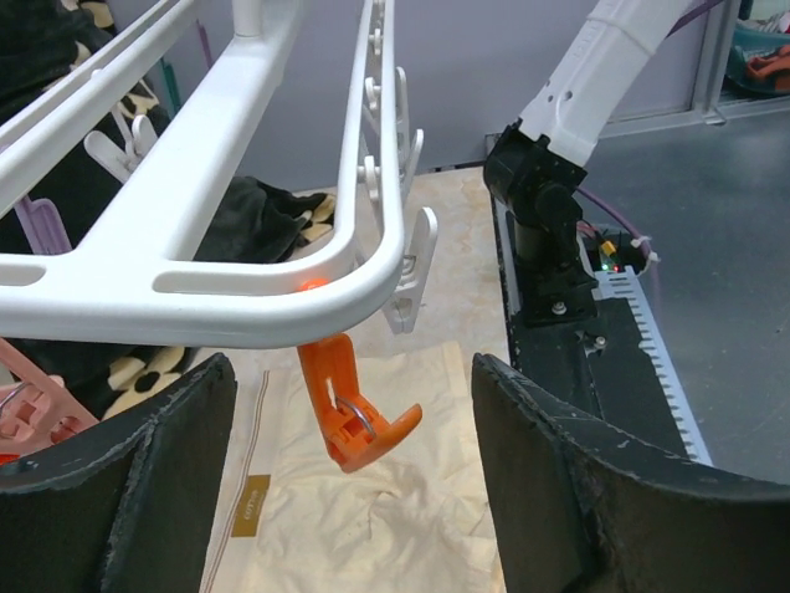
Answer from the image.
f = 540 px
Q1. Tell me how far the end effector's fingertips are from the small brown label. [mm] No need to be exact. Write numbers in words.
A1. three hundred sixty-two millimetres

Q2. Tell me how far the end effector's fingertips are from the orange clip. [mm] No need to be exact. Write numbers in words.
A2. eighteen millimetres

